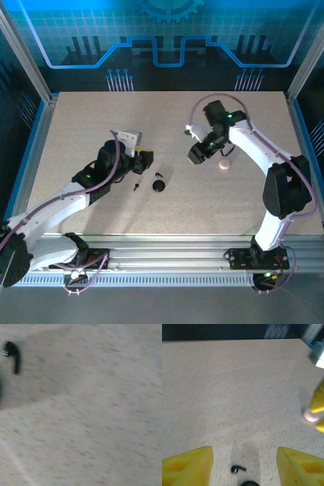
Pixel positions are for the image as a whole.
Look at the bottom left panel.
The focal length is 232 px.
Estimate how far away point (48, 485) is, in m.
0.227
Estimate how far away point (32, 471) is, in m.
0.231
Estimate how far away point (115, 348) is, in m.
0.204
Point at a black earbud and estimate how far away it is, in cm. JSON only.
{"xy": [12, 350], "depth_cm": 22.2}
